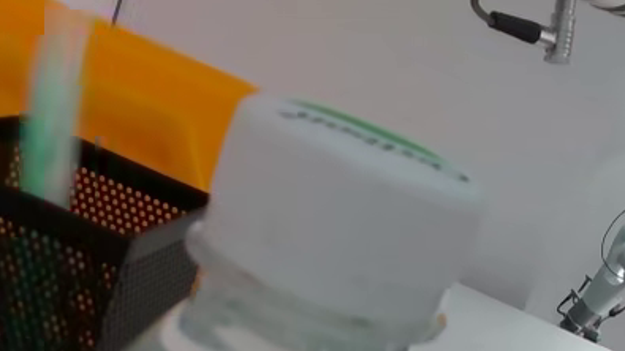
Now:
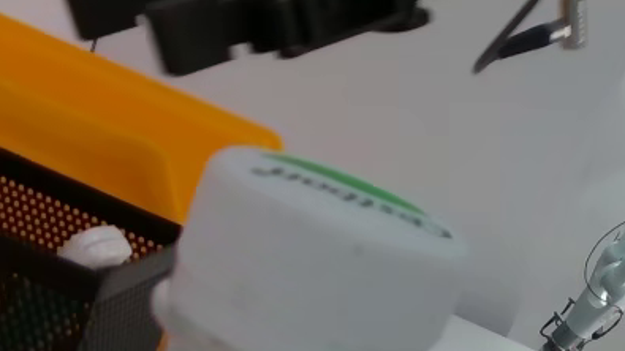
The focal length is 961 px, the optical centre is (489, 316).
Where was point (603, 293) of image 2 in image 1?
[620, 270]
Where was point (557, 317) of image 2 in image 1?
[574, 294]
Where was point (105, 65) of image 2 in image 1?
[127, 37]
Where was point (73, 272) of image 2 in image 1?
[102, 234]
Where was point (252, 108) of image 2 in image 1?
[271, 82]
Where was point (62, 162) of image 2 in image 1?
[87, 131]
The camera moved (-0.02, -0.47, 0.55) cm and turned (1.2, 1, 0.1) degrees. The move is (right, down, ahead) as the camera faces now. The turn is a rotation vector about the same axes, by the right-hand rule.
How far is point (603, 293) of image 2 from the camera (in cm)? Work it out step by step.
Match in image 1: (620, 270)
Lens distortion: small
Without the rotation = (620, 270) rotated by (-1.2, -1, -0.1) degrees = (603, 290)
Shift in y = 290 - 293 = -3 px, too small to triangulate
Depth by eye ≈ 190.2 cm
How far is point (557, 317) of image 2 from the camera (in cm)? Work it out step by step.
Match in image 1: (574, 294)
Lens distortion: small
Without the rotation = (574, 294) rotated by (-1.2, -1, -0.1) degrees = (557, 314)
Shift in y = 314 - 317 = -3 px, too small to triangulate
Depth by eye ≈ 205.2 cm
